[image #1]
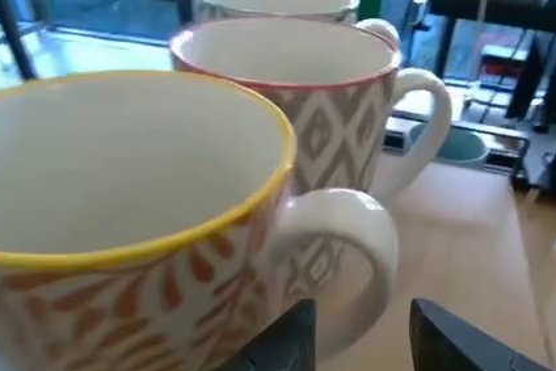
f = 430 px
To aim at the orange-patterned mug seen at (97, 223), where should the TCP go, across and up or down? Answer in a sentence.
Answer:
Slide 7.7 cm left and 1.7 cm up.
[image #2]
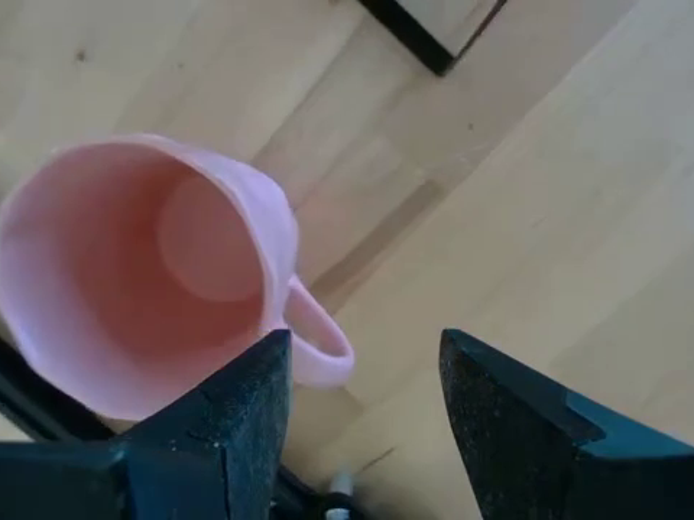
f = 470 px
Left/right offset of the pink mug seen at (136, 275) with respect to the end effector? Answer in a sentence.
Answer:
That's 9.1 cm left.
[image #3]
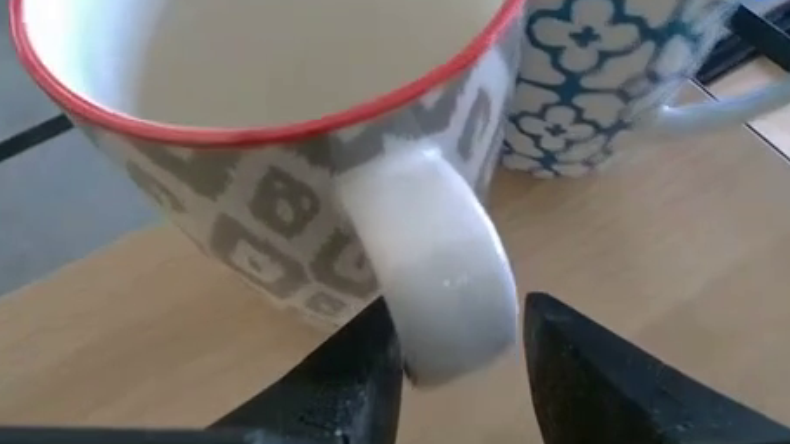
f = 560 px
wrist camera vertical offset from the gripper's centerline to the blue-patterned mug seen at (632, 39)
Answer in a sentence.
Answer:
The blue-patterned mug seen at (632, 39) is 5.0 cm up.
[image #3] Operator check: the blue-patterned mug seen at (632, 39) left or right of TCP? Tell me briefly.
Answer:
Right for the blue-patterned mug seen at (632, 39).
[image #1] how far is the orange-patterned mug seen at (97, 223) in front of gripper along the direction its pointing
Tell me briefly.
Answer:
2.3 cm forward.
